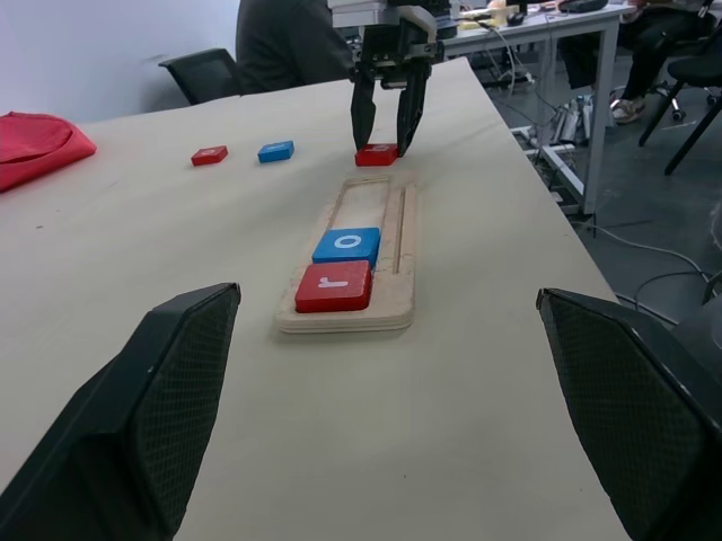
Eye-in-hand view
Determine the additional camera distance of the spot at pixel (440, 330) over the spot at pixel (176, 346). Something like 4.4 in.
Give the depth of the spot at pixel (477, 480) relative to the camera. About 4.7 in from the camera.
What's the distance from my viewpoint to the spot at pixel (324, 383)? Estimated at 6.5 in.
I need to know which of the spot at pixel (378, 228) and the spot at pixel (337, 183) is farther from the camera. The spot at pixel (337, 183) sits farther back.
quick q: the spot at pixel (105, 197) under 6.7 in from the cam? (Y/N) N.
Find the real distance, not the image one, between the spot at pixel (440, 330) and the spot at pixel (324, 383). 2.0 in or so.
